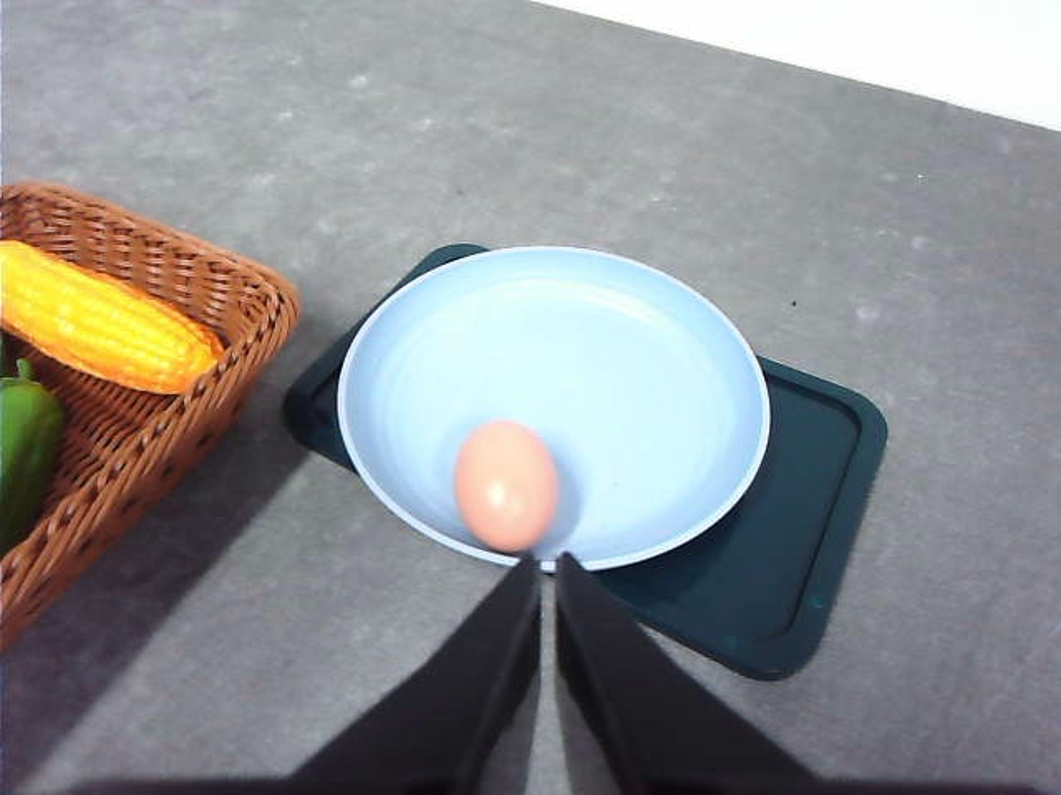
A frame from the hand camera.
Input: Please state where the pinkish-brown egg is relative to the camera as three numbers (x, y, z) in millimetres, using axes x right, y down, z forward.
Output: (-15, 35, 297)
